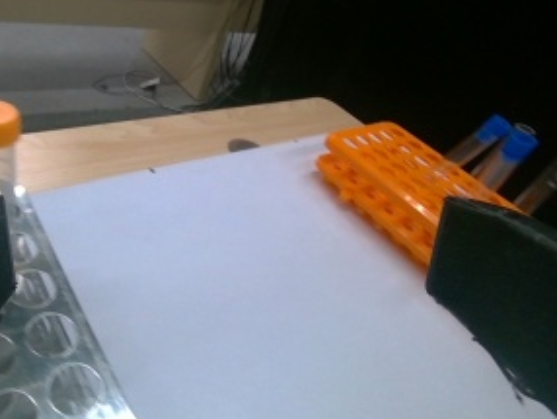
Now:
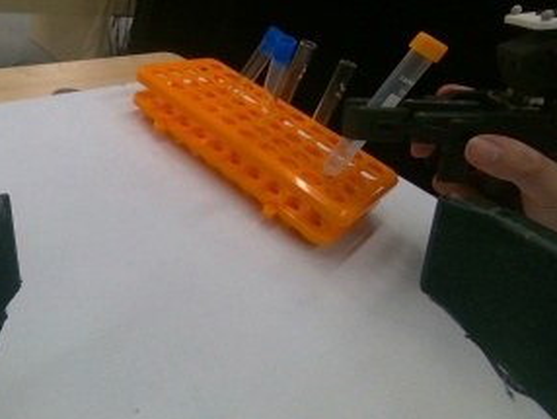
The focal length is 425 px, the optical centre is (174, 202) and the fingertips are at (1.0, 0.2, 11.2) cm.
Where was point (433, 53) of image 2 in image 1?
out of view
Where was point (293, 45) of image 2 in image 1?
[532, 145]
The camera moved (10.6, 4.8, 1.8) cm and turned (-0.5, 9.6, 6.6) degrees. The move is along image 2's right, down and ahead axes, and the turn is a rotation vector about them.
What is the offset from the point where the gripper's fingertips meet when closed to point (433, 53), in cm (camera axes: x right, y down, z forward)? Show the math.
In image 1: out of view, so can't triangulate
Depth by eye ~ 26.5 cm
Right of the camera ~ 16.3 cm
Down from the camera ~ -9.4 cm
Offset = (right, down, depth) - fingertips = (16.3, -9.4, 26.5) - (1.0, 0.2, 11.2) = (15.3, -9.6, 15.3) cm
If I closed now, would that point be between the fingertips? no
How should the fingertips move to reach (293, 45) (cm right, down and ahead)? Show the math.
In image 1: (532, 145)
Lens distortion: small
Corrected for the turn = (532, 145) rotated by (0.5, -9.6, -6.6) degrees = (417, 115)
Parallax in x = 417 - 293 = 124 px
Pixels from centre = 417 - 174 = 243 px
Depth = (focal length * move right - pixels from centre * move ahead) / parallax = (425 * 10.6 - 243 * 1.8) / 124 = (4505 - 437.4) / 124 = 4067.6 / 124 = 32.8 cm
Right of the camera = (x - centre x) * depth / focal length = (293 - 174) * 32.8 / 425 = 9.2 cm
Down from the camera = (y - centre y) * depth / focal length = (45 - 202) * 32.8 / 425 = -12.1 cm
Offset = (right, down, depth) - fingertips = (9.2, -12.1, 32.8) - (1.0, 0.2, 11.2) = (8.2, -12.3, 21.6) cm
If I closed now, would that point be between the fingertips? no
